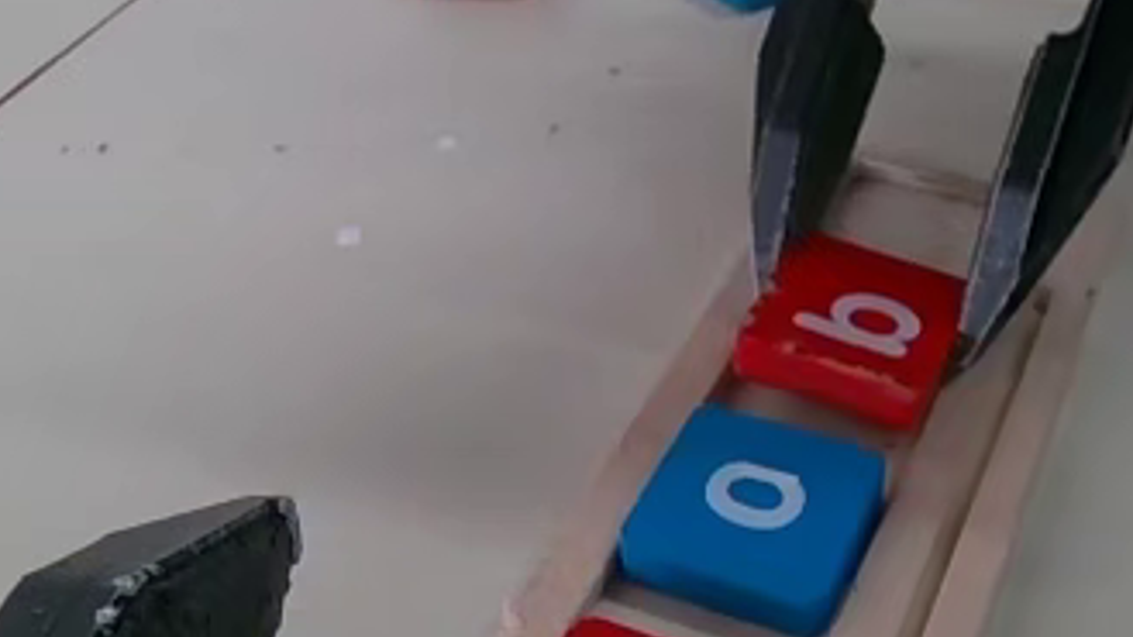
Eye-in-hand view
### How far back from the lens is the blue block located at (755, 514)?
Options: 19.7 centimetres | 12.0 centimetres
19.7 centimetres

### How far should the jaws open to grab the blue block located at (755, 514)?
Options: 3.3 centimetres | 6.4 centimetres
3.3 centimetres

